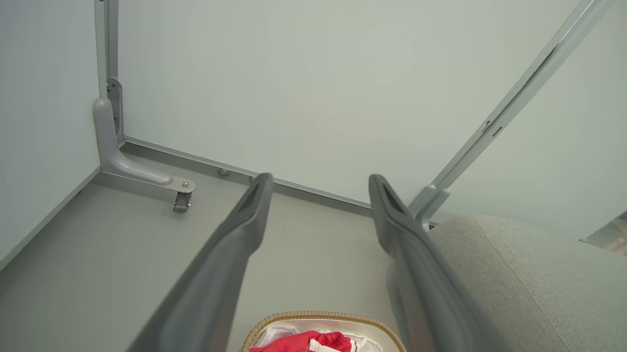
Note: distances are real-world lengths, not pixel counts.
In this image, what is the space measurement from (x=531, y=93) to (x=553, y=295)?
563 mm

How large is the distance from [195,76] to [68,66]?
0.259m

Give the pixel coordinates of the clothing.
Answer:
(303, 342)

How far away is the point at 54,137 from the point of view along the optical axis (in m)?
0.399

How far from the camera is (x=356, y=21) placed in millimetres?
532

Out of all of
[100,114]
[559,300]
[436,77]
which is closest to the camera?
[559,300]

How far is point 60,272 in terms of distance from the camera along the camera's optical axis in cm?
39.0

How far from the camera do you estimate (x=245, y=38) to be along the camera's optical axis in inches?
21.53

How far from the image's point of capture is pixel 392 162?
77.9 centimetres

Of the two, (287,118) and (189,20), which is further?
(287,118)

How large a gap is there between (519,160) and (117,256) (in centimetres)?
113.9

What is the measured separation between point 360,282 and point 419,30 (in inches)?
25.29

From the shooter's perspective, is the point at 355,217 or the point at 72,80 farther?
the point at 355,217

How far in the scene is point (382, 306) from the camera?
61.5cm

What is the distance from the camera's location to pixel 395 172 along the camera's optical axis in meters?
0.803

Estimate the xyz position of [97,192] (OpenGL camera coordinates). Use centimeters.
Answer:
(-48.5, -1.0, -51.9)

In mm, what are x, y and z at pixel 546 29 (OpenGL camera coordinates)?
(572, 391, -548)

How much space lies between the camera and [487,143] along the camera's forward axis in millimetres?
739
